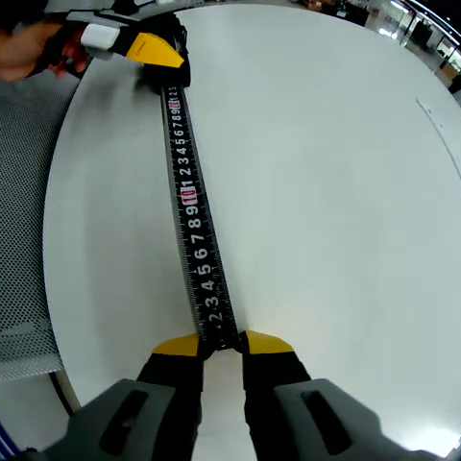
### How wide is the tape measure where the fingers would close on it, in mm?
Around 22 millimeters

